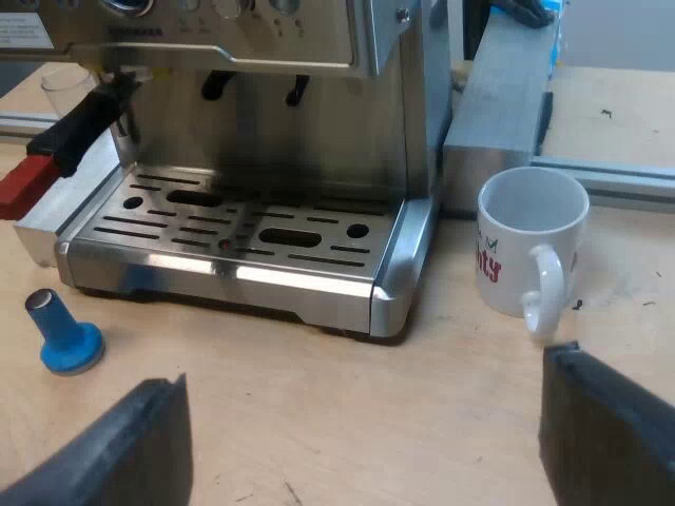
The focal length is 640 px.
- viewer distance to the espresso machine (mm): 570
- viewer distance to the blue tamper (mm): 538
- viewer distance to the mug at (533, 208) (mm): 537
- viewer distance to the drip tray (mm): 538
- viewer distance to the handle at (542, 306) (mm): 465
- viewer distance to the white label (mm): 439
